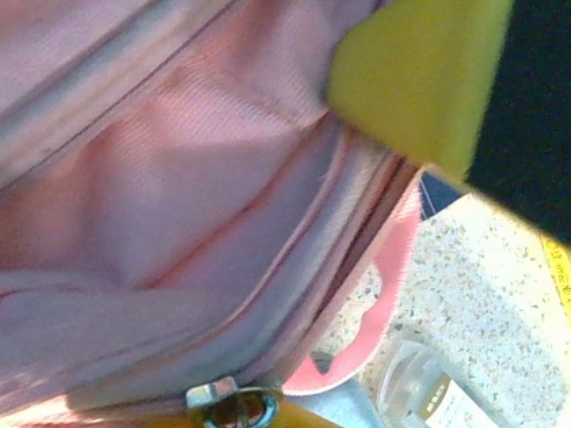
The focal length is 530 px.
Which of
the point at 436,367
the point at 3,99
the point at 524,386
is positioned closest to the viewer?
the point at 3,99

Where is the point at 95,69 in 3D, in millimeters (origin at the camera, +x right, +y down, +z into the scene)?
(-35, -27, 96)

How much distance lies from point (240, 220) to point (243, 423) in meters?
0.038

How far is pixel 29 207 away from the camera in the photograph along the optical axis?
102mm

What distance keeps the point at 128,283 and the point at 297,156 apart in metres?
0.041

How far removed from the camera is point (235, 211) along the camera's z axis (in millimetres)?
101

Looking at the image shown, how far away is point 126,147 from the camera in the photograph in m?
0.103

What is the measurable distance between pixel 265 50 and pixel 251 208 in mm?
31

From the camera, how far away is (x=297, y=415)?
0.273 ft

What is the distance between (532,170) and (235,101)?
0.182ft

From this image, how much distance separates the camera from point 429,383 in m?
0.242

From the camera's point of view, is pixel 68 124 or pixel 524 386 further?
pixel 524 386

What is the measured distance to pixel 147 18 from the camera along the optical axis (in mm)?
97

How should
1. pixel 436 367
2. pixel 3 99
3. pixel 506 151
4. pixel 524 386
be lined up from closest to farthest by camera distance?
pixel 506 151 < pixel 3 99 < pixel 436 367 < pixel 524 386

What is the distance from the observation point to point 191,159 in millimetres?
104

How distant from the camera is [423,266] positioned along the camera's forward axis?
26.5cm

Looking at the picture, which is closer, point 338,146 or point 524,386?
point 338,146

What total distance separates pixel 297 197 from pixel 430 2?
3.8 cm

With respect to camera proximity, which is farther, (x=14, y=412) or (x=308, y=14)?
(x=308, y=14)

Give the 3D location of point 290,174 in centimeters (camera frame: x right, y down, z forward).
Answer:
(0.1, -0.7, 10.2)

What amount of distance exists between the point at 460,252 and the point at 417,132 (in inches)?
8.21

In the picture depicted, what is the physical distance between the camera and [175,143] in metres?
0.104

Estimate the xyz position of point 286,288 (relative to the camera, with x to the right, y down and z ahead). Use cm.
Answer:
(0.0, 1.3, 8.9)
